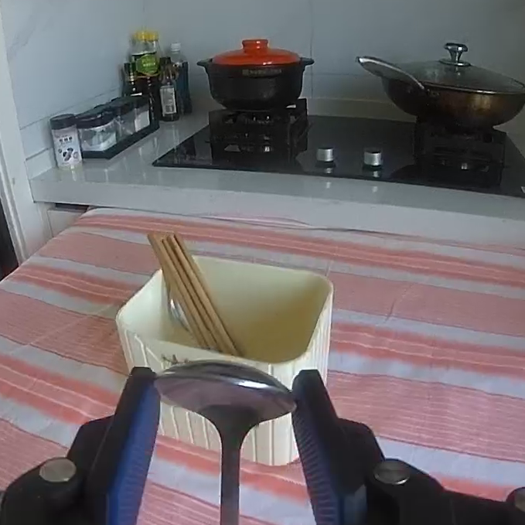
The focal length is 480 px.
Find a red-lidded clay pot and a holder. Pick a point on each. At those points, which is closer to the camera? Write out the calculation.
Red-lidded clay pot: at (255, 76), depth ≈ 91.1 cm
Holder: at (286, 323), depth ≈ 44.0 cm
Compare the depths: 44.0 < 91.1
Closer: holder
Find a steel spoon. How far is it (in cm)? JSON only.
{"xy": [228, 393], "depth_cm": 11.0}
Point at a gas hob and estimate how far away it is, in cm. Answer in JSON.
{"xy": [356, 157], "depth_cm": 88.1}
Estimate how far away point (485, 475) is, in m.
0.34
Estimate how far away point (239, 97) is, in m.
0.95
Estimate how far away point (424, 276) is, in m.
0.61
